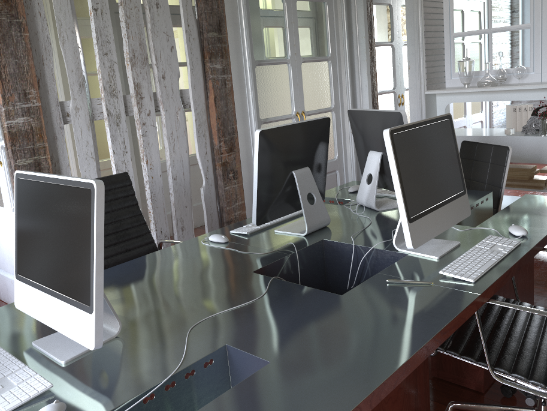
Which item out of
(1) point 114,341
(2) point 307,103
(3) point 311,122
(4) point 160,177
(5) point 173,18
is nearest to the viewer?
(1) point 114,341

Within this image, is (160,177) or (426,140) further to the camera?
(160,177)

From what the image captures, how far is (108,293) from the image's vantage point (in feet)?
6.13

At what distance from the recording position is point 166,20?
10.1 feet

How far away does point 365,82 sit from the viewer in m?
4.42

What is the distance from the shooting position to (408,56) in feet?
13.4

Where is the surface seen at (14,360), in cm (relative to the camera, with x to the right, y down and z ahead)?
(-68, 41, 143)

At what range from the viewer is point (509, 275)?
1.77 metres

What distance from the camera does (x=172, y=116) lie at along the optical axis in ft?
10.5

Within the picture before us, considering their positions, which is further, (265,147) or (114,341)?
(265,147)

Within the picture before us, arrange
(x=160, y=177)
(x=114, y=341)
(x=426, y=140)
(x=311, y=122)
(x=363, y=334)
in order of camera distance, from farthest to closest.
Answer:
1. (x=160, y=177)
2. (x=311, y=122)
3. (x=426, y=140)
4. (x=114, y=341)
5. (x=363, y=334)

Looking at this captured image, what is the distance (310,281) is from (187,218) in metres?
1.36

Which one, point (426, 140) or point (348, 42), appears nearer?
point (426, 140)

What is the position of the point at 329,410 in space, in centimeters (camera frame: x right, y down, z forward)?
(12, 42, 112)

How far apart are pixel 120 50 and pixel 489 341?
3.85 m

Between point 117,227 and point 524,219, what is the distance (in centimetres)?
184

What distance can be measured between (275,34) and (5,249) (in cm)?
241

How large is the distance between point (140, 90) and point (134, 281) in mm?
1421

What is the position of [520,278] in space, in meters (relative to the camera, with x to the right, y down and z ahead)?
(1.19, 0.35, 2.57)

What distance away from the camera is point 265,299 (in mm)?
1699

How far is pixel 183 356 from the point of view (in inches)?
55.2

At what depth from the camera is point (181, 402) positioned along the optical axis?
1345 mm

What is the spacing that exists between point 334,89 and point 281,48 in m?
0.69
